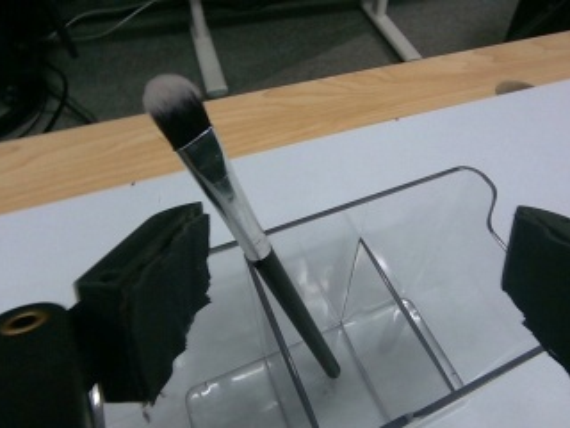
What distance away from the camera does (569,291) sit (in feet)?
0.237

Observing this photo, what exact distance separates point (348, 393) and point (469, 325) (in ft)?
0.248

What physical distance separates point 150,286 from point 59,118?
55.01 inches

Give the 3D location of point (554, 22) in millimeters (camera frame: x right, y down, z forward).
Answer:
(879, -626, 1176)

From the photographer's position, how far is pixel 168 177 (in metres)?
0.269

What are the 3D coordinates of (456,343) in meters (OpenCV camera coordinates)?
(0.089, 0.067, 0.193)

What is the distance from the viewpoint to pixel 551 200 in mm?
248

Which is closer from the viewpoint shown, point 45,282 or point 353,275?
point 353,275

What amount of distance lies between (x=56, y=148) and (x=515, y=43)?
1.519 feet

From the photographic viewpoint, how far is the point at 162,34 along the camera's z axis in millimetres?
1559

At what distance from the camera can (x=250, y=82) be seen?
1376 mm

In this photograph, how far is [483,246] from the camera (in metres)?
0.134

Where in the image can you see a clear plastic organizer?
[442, 268]

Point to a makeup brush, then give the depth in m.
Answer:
(237,222), 0.090 m

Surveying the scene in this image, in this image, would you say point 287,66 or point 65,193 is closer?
point 65,193

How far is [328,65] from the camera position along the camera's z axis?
1.439m

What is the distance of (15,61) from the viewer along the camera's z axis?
1.165m

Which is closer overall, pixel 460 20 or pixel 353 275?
pixel 353 275

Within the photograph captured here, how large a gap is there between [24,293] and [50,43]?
1.641m
